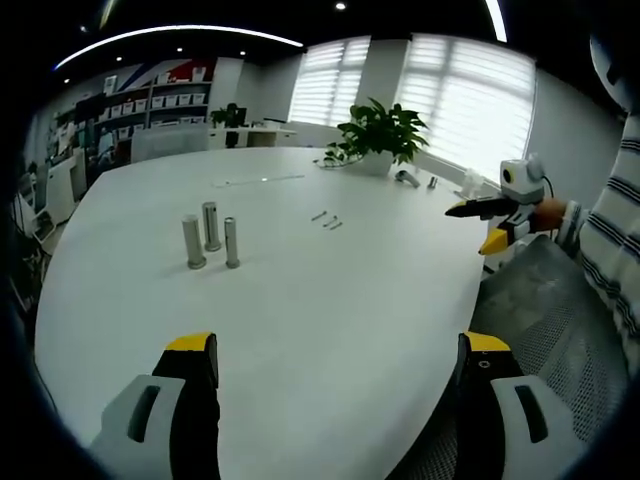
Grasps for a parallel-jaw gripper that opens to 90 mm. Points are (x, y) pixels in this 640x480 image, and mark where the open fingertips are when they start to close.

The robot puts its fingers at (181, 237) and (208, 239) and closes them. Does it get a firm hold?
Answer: Yes

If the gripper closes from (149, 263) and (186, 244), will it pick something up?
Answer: No

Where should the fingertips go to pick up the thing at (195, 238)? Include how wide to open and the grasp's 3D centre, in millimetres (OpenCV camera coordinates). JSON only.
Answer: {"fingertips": [[168, 245], [217, 236]], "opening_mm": 65, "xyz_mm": [-166, -4, 211]}

